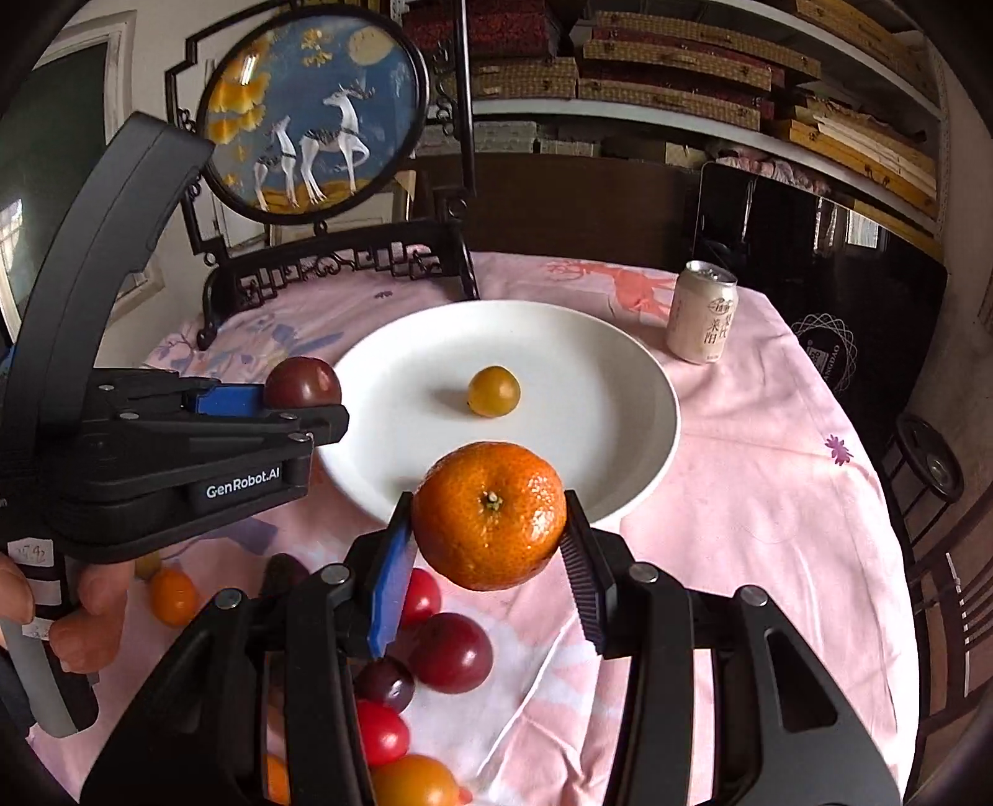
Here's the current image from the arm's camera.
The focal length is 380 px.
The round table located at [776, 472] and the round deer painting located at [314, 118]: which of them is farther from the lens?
Of the round table located at [776, 472] and the round deer painting located at [314, 118], the one farther from the camera is the round deer painting.
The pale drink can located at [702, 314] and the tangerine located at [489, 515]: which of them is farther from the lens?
Of the pale drink can located at [702, 314] and the tangerine located at [489, 515], the one farther from the camera is the pale drink can.
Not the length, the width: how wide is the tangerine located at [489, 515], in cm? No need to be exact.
To grasp the tangerine located at [489, 515], the gripper must open about 4 cm.
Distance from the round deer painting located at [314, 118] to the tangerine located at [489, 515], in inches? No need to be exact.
Going straight from the tangerine located at [489, 515] to the round deer painting located at [314, 118] covers 19 in.
